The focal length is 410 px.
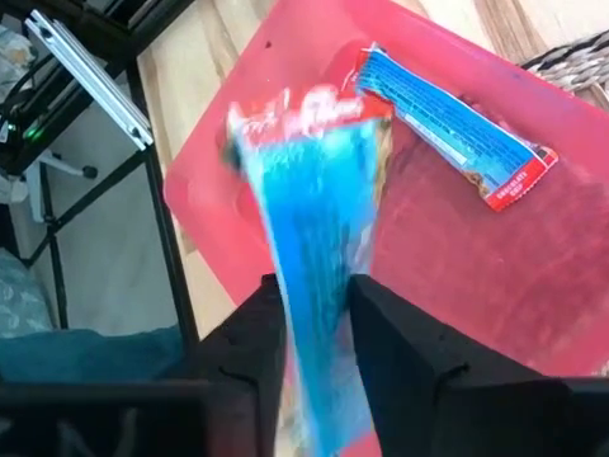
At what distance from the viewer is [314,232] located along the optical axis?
0.09 m

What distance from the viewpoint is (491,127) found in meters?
0.23

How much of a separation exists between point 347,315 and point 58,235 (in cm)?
230.6

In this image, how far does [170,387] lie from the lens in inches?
1.38

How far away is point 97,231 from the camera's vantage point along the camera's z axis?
1.86 m

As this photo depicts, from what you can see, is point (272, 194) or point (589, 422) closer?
point (589, 422)

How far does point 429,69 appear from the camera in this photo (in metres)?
0.25

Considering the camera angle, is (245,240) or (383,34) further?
(245,240)

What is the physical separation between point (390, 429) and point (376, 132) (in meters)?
0.06

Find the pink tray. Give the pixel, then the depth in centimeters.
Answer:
(594, 241), 21.4 centimeters

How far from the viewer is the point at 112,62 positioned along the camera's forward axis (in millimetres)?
429

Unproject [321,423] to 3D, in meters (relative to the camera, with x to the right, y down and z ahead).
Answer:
(0.004, 0.049, 0.105)

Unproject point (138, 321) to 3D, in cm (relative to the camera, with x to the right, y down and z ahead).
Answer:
(-66.8, 37.6, 163.7)

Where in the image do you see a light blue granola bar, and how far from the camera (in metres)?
(315, 191), 0.090 metres

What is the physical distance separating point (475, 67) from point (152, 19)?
336 millimetres

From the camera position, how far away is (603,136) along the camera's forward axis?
0.22m

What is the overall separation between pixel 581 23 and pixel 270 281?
9.51 inches

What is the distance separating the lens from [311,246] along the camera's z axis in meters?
0.09

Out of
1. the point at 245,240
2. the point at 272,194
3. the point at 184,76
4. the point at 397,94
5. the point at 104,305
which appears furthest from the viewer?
the point at 104,305
